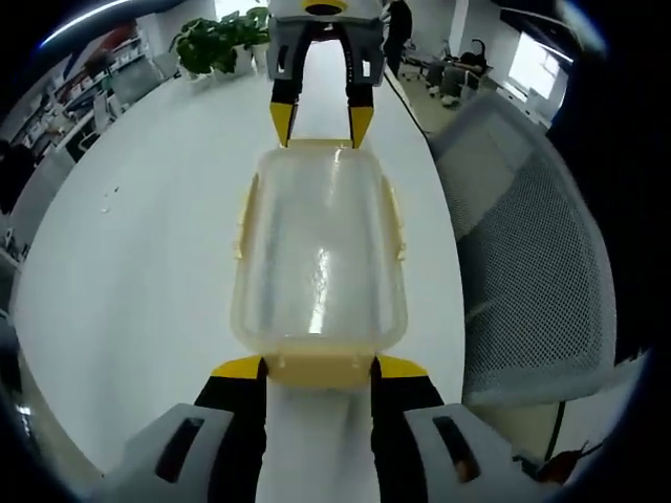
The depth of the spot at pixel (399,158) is 0.317 m.
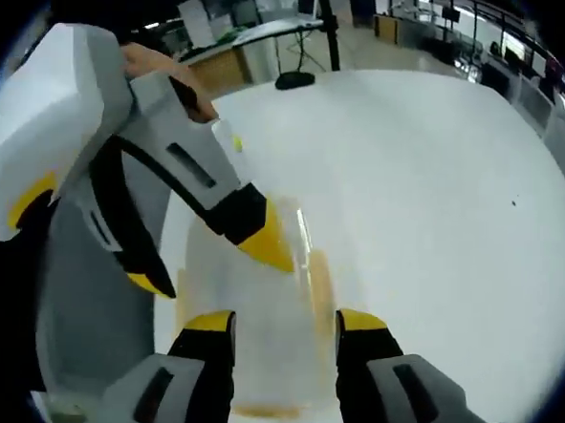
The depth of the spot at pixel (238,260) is 0.232 m.
